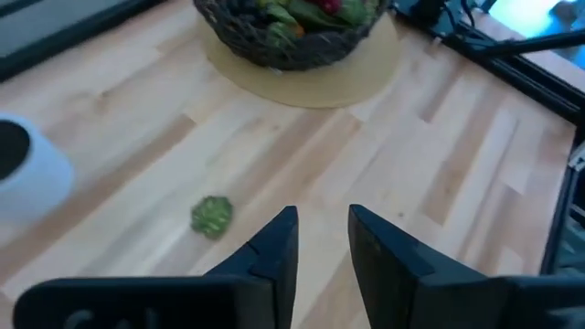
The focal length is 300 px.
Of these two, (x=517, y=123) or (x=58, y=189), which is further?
(x=517, y=123)

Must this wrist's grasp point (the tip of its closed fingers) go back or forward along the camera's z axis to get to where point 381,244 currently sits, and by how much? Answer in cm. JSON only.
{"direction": "back", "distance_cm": 3.5}

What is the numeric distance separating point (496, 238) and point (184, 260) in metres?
0.424

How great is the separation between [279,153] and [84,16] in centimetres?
37.0

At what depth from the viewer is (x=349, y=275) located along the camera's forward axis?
360mm

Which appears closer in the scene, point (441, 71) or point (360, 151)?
point (360, 151)

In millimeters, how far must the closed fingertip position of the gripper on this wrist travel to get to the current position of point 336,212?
291

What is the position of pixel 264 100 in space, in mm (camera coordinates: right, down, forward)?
(-47, -102, 456)

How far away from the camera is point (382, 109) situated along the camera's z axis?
0.492m

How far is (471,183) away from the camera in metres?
0.458

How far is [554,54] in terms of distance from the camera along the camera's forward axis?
649 millimetres

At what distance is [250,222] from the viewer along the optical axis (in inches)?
14.48

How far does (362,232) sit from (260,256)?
0.034 meters

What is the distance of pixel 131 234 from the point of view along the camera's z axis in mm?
336

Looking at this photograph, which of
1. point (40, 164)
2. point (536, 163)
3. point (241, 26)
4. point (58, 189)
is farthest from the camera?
point (536, 163)

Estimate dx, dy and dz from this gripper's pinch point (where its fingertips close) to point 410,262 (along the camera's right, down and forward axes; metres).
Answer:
(0.015, 0.002, -0.046)

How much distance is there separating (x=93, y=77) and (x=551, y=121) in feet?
2.597

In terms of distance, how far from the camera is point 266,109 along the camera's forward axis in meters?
0.449

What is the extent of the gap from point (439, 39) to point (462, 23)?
2.93 inches

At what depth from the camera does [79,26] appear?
439 mm

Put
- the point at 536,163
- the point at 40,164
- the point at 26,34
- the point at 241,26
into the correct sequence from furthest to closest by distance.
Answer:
the point at 536,163, the point at 26,34, the point at 241,26, the point at 40,164

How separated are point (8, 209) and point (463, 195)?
0.563m

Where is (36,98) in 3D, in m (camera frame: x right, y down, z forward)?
(-0.344, -0.092, 0.389)

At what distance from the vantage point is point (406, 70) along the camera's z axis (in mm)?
545

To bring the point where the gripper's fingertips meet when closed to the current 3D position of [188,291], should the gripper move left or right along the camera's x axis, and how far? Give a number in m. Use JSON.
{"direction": "left", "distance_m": 0.023}

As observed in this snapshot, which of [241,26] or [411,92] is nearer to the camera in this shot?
[241,26]

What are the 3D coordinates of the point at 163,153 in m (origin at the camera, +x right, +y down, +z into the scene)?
(-0.173, -0.018, 0.387)
